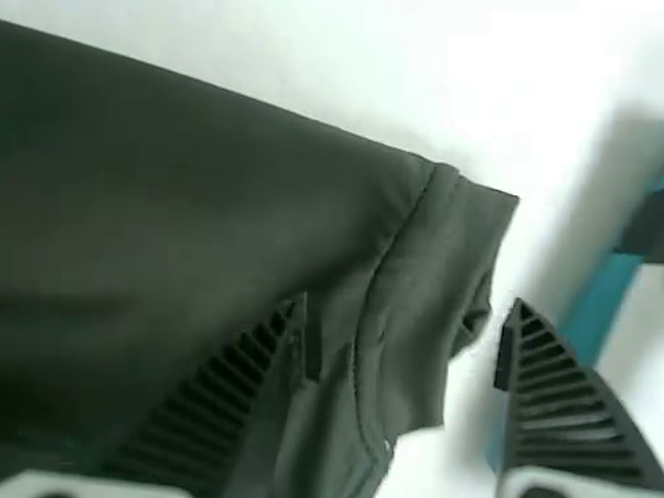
Which is closer to where the photo was taken from, the spot at pixel (x=434, y=154) or the spot at pixel (x=82, y=174)?
=> spot at pixel (x=82, y=174)
Between the spot at pixel (x=434, y=154) and the spot at pixel (x=341, y=456), what's the distance? In centimetres, please.
=> 8.8
How distant is the spot at pixel (x=89, y=276) from the spot at pixel (x=507, y=85)? In centimetres, please.
=> 12.5
Find the real distance, not the image one, between the spot at pixel (x=189, y=337) and the spot at pixel (x=82, y=174). In centimetres, please.
=> 4.9
So how far away from us is the spot at pixel (x=115, y=158) in this picture? In centimetres, please.
=> 15.3
